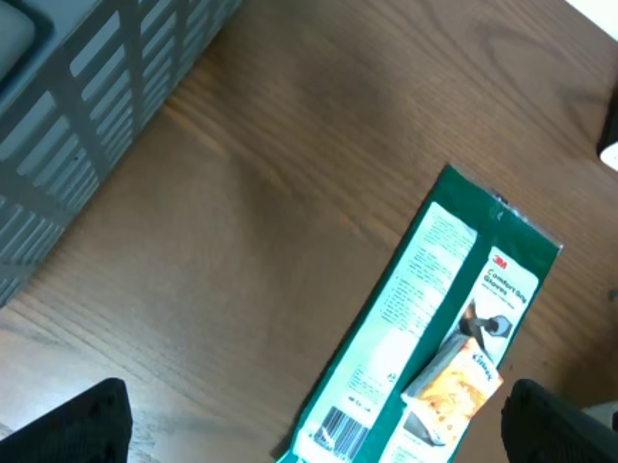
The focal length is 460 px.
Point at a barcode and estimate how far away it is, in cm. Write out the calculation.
Location: (339, 436)
Endpoints: (321, 423), (359, 446)
Apparent size = sqrt((359 - 321)^2 + (446 - 423)^2) = 44 px
Actual size: about 3.6 cm
Depth = focal length * actual size / apparent size = 460 * 3.6 / 44 = 37.6 cm
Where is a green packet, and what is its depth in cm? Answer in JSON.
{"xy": [473, 259], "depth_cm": 41.5}
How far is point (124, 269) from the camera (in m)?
0.34
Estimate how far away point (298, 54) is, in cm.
40.3
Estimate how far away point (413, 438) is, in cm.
37.7
